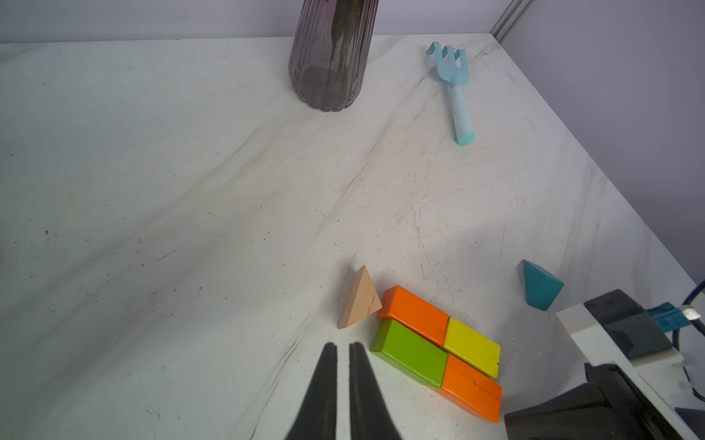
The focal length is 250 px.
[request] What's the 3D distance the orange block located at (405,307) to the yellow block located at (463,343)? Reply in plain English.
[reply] It comes to 2.6 inches.
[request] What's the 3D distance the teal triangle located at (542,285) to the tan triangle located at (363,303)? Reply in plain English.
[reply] It comes to 9.5 inches.
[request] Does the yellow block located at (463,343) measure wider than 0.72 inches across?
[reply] Yes
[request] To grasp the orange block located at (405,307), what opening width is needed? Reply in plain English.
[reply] 1.1 inches, roughly.
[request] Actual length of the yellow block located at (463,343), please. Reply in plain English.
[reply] Maybe 2.4 inches.
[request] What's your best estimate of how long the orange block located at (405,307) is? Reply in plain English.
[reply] Around 2.6 inches, longest side.
